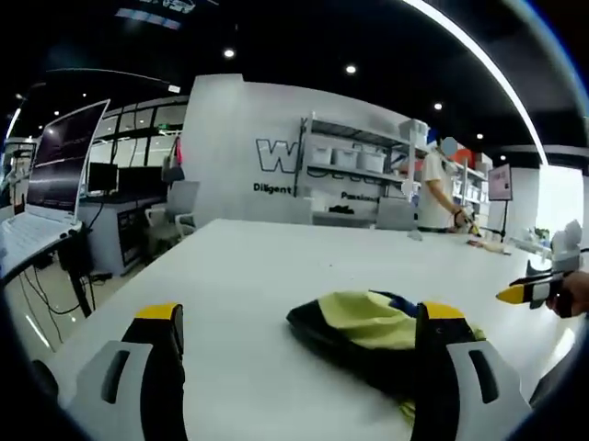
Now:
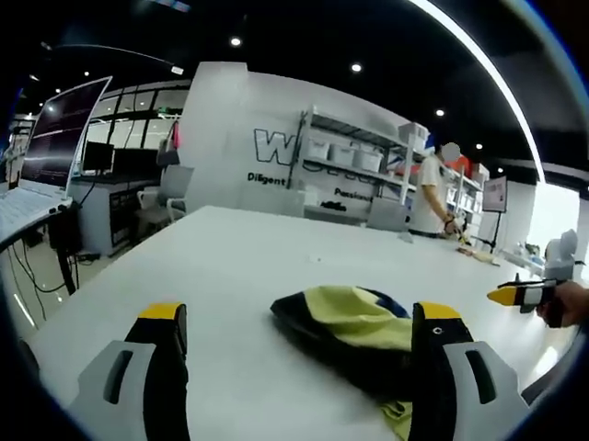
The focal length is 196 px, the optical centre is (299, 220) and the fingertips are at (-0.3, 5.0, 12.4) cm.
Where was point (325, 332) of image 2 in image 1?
[341, 337]
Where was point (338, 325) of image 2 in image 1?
[352, 329]
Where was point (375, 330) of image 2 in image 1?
[389, 331]
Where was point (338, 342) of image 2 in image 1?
[354, 346]
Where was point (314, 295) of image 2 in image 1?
[328, 301]
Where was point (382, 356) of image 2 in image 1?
[397, 356]
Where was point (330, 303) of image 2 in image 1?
[345, 308]
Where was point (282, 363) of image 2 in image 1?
[302, 370]
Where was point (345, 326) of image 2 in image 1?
[360, 330]
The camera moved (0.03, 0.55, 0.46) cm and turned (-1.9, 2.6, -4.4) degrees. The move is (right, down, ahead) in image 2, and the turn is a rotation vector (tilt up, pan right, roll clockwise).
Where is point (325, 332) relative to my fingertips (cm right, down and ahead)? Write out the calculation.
Match in image 1: (341, 337)
Lens distortion: too large to triangulate
Estimated depth ≈ 22.9 cm
Right of the camera ≈ 3.6 cm
Down from the camera ≈ 15.1 cm
From the fingertips = (right, down, depth) - fingertips = (3.6, 15.1, 22.9) - (-0.3, 5.0, 12.4) = (3.9, 10.1, 10.5) cm
If I closed now, would that point be between the fingertips? no
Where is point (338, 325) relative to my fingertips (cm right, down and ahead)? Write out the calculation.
Match in image 1: (352, 329)
Lens distortion: too large to triangulate
Estimated depth ≈ 23.1 cm
Right of the camera ≈ 5.2 cm
Down from the camera ≈ 14.2 cm
From the fingertips = (right, down, depth) - fingertips = (5.2, 14.2, 23.1) - (-0.3, 5.0, 12.4) = (5.5, 9.2, 10.7) cm
If I closed now, would that point be between the fingertips? no
